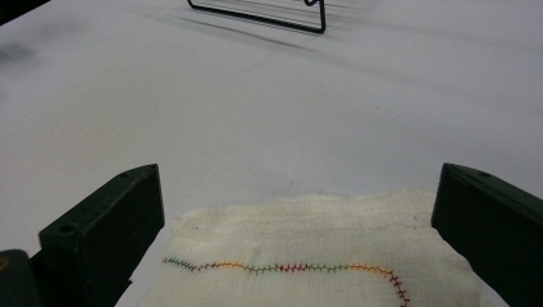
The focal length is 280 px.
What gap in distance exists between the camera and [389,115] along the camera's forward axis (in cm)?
18.4

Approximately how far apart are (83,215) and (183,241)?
0.103 m

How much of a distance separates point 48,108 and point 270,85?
238mm

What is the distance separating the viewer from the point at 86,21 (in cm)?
41.8

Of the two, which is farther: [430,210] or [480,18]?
[480,18]

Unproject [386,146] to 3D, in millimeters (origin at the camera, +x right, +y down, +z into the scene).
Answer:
(71, -4, 170)

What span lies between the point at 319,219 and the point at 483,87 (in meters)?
0.143

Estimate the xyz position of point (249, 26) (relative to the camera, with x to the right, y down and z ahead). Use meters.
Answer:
(-0.024, -0.137, 0.298)

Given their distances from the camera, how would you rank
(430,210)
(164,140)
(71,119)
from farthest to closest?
(71,119) > (164,140) > (430,210)

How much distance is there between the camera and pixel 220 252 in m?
0.141

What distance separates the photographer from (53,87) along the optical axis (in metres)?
0.312

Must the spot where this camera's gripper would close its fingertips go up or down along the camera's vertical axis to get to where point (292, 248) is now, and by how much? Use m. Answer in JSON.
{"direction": "down", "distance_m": 0.038}

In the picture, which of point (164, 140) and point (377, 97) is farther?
point (164, 140)

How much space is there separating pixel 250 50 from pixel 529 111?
8.50 inches

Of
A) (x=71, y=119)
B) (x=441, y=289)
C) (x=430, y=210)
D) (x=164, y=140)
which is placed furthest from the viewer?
(x=71, y=119)

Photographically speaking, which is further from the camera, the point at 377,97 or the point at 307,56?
the point at 307,56

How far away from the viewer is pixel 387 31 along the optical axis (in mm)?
242

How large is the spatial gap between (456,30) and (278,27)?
0.516 ft

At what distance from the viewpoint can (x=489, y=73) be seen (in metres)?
0.188

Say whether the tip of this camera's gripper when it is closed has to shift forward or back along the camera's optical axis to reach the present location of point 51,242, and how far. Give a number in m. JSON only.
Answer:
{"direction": "back", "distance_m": 0.056}

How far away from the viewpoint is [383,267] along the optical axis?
108 mm

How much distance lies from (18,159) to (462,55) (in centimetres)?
37.5

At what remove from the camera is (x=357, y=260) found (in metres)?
0.114

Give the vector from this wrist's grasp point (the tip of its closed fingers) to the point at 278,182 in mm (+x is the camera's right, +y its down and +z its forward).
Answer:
(-4, 11, 59)

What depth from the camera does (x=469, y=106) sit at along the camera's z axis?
17.5 cm

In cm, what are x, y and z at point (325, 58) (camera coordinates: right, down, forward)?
(4.7, -8.1, 23.6)

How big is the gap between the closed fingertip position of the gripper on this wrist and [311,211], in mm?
51
